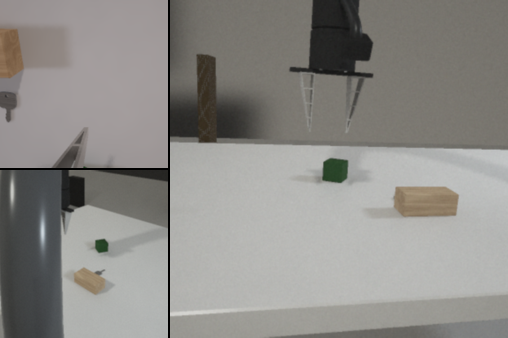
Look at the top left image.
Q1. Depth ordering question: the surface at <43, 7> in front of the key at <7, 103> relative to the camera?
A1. Yes

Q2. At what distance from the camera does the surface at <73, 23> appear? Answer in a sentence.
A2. The camera sees the surface at <73, 23> at a depth of 20.8 cm.

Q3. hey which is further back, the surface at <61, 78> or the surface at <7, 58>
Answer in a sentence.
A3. Between the surface at <61, 78> and the surface at <7, 58>, the one lying at greater depth is the surface at <61, 78>.

